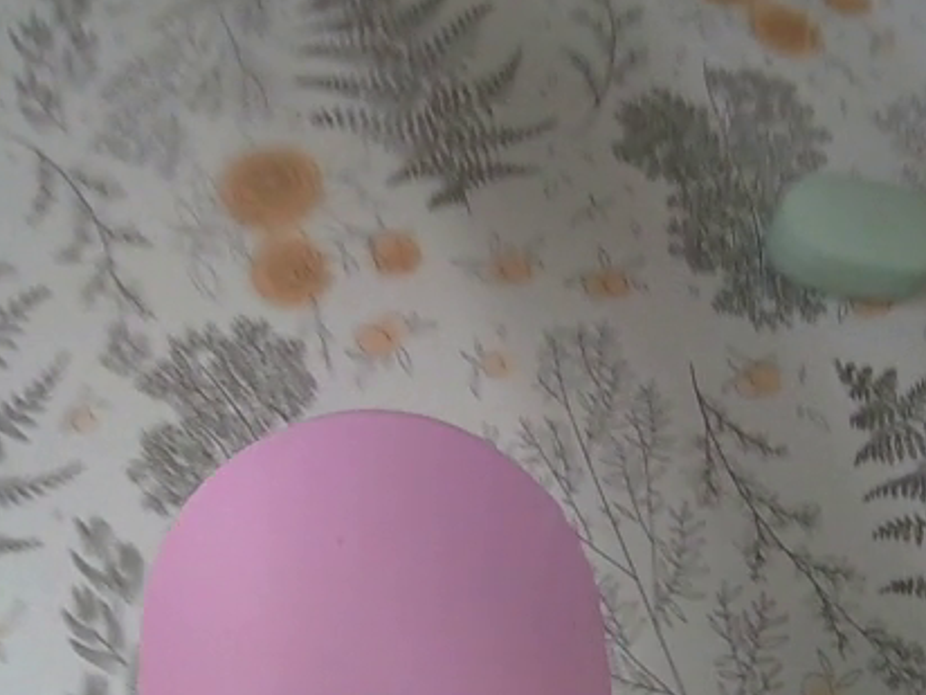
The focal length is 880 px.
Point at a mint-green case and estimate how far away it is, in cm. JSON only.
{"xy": [861, 237], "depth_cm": 30.2}
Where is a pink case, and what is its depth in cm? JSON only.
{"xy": [378, 648], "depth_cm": 7.1}
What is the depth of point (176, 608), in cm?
7.4
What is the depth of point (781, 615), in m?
0.27
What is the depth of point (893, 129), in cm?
35.9
